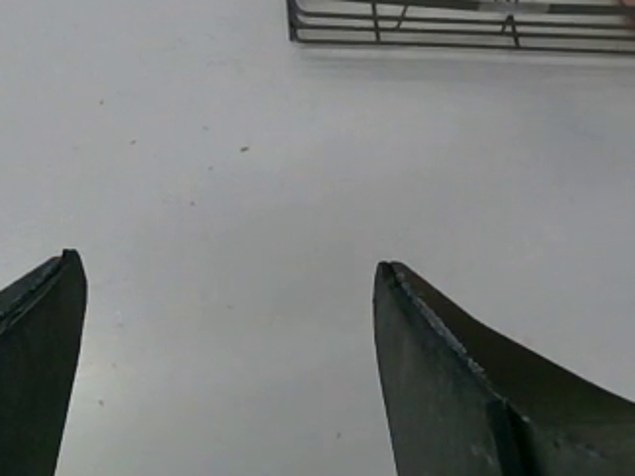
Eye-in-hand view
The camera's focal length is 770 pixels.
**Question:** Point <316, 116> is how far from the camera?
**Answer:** 56.2 centimeters

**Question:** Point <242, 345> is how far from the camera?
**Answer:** 50.1 centimeters

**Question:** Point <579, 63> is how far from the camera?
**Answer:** 62.1 centimeters

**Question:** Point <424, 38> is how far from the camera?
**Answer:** 60.0 centimeters

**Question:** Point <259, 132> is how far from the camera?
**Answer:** 54.9 centimeters

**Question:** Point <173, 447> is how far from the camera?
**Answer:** 47.4 centimeters

